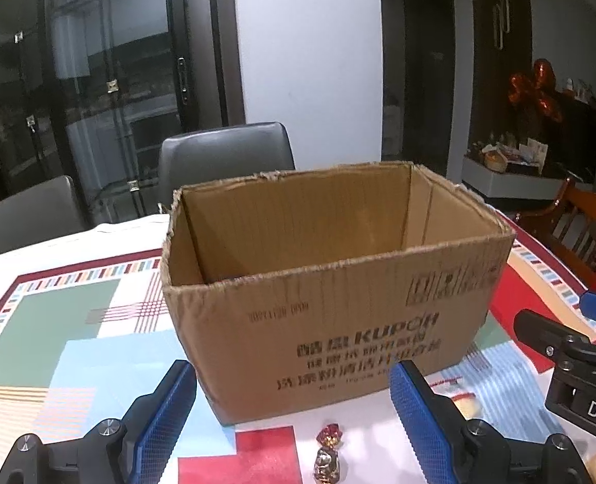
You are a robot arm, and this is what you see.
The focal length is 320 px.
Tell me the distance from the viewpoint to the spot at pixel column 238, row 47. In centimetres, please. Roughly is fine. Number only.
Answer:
106
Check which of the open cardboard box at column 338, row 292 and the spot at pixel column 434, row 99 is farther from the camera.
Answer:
spot at pixel column 434, row 99
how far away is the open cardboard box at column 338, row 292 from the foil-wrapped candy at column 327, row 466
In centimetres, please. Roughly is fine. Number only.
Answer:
12
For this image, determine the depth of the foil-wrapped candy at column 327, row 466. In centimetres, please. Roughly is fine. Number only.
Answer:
17
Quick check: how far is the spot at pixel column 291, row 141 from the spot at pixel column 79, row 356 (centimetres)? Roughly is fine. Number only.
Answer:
117
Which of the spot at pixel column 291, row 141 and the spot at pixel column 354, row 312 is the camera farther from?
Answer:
spot at pixel column 291, row 141
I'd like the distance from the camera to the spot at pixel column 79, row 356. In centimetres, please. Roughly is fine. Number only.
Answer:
28
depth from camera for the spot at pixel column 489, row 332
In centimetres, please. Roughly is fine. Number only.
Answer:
29
